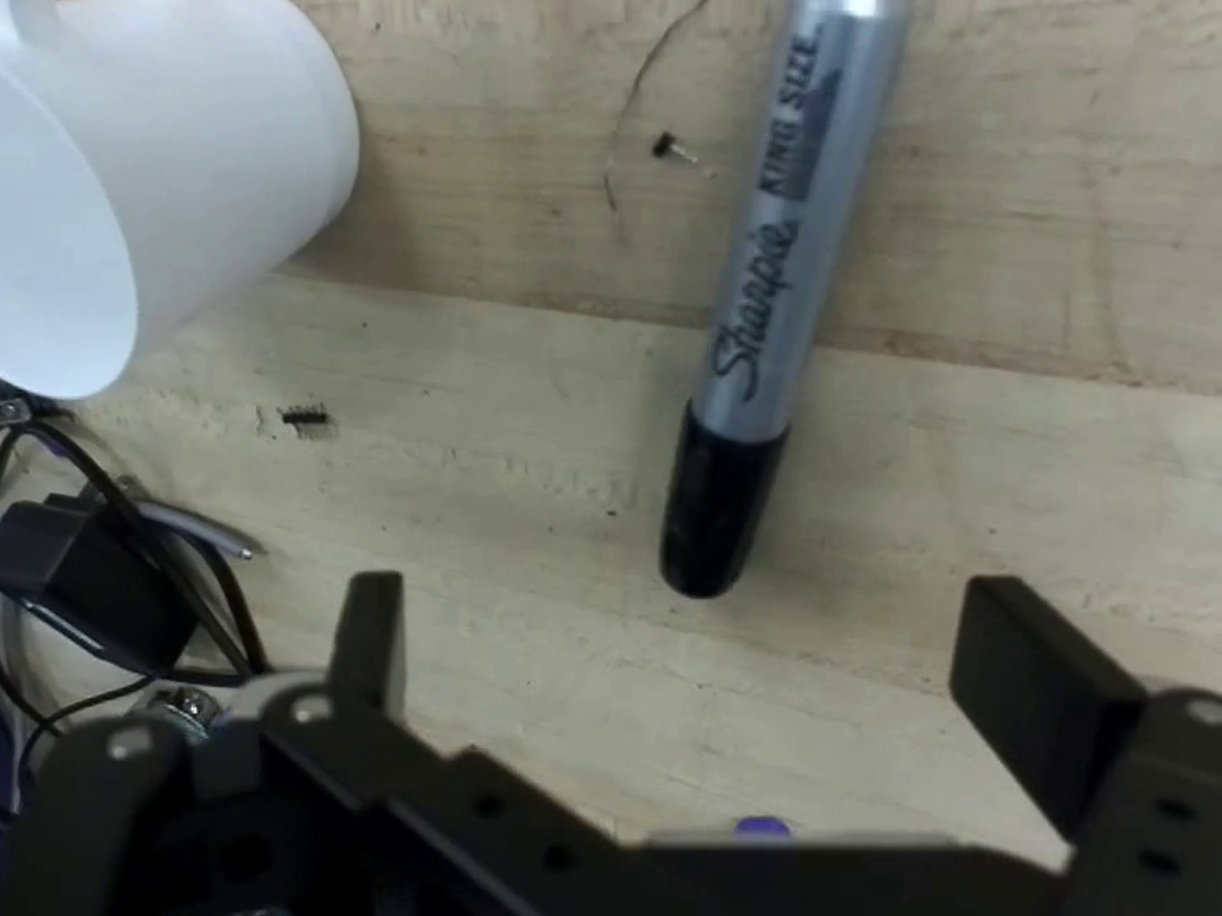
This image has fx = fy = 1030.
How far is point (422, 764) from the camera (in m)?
0.099
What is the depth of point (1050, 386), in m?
0.211
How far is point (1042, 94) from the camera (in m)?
0.183
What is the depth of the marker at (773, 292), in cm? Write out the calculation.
Physical size ≈ 2.1 cm
Edge pixels: (723, 279), (824, 306)
Apparent size = sqrt((824 - 723)^2 + (306 - 279)^2) = 105 px
Depth = focal length * physical size / apparent size = 1030 * 2.1 / 105 = 20.6 cm
